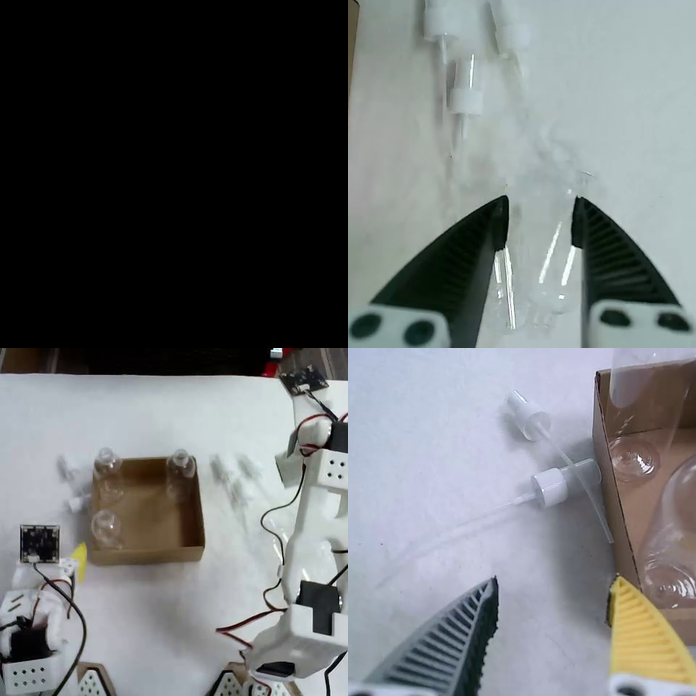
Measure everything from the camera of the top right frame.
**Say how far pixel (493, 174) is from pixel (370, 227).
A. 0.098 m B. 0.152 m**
A.

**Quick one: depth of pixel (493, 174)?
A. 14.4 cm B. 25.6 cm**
B.

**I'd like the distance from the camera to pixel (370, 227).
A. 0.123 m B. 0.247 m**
B.

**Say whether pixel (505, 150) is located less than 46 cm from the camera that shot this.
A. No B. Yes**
B.

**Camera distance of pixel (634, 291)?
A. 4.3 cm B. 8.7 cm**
B.

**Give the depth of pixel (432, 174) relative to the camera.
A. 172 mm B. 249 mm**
B.

